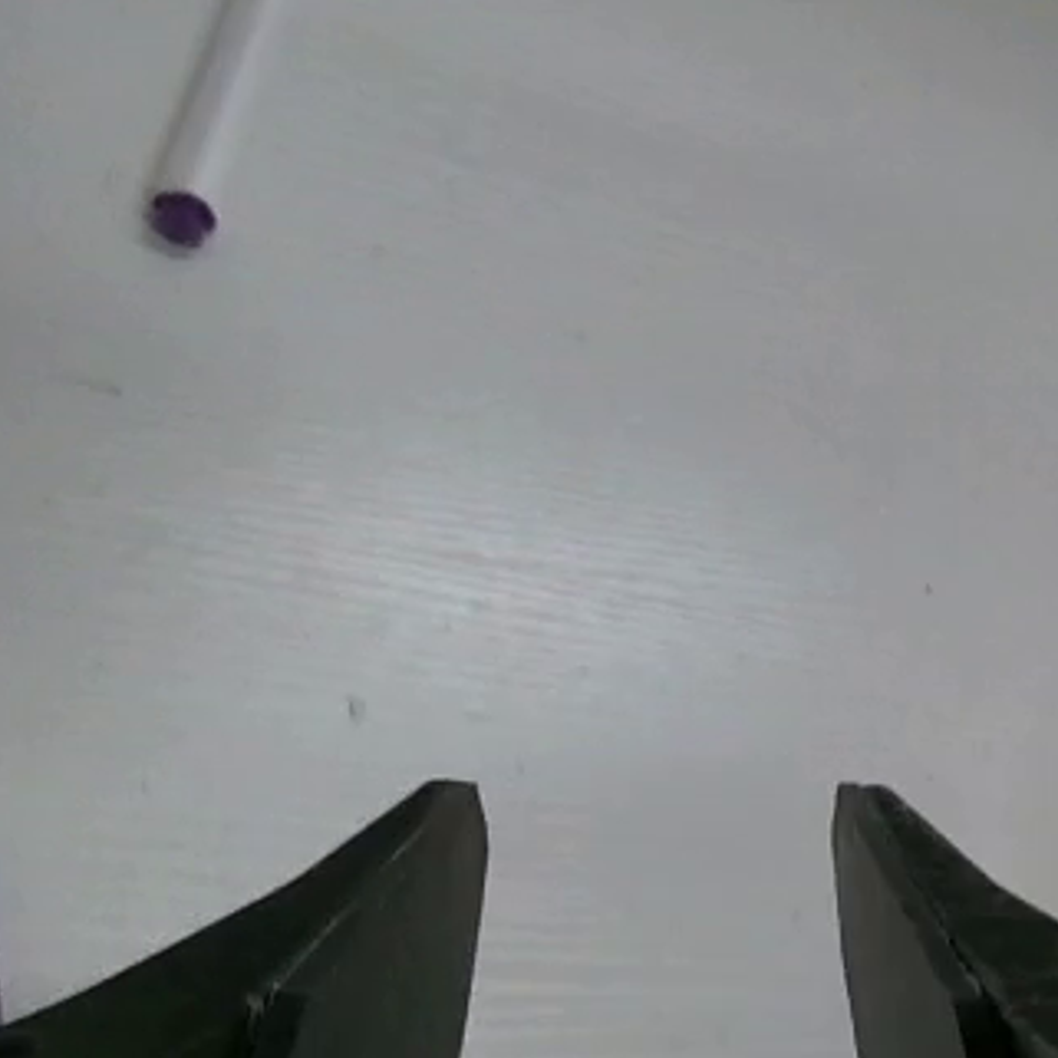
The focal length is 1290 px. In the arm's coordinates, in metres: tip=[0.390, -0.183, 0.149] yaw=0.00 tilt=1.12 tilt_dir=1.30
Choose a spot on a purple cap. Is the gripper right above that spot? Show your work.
Purple cap: at (179, 219)
Where the gripper would land: (363, 842)
Error right in the picture ≈ -0.044 m
Error up in the picture ≈ 0.125 m
Picture right, in the arm's axes = (cos(yaw), sin(yaw)) = (cos(0.00), sin(0.00)) = (1.000, 0.000)
Picture up, in the arm's axes = (-sin(yaw), cos(yaw)) = (0.000, 1.000)
Move = error right × picture right + error up × picture up = -0.044 × (1.000, 0.000) + 0.125 × (0.000, 1.000) = (-0.044, 0.125) m
Target = tip + move = (0.390, -0.183) + (-0.044, 0.125) = (0.346, -0.058) m
Length of the move = √((-0.044)² + 0.125²) = 0.133 m
Lined up (within 0.02 m)? 0.133 ≥ 0.02, so no
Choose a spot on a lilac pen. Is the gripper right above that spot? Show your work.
Lilac pen: at (209, 153)
Where the gripper would land: (363, 842)
Error right in the picture ≈ -0.039 m
Error up in the picture ≈ 0.142 m
Picture right, in the arm's axes = (cos(yaw), sin(yaw)) = (cos(0.00), sin(0.00)) = (1.000, 0.000)
Picture up, in the arm's axes = (-sin(yaw), cos(yaw)) = (0.000, 1.000)
Move = error right × picture right + error up × picture up = -0.039 × (1.000, 0.000) + 0.142 × (0.000, 1.000) = (-0.039, 0.142) m
Target = tip + move = (0.390, -0.183) + (-0.039, 0.142) = (0.351, -0.041) m
Length of the move = √((-0.039)² + 0.142²) = 0.147 m
Lined up (within 0.02 m)? 0.147 ≥ 0.02, so no
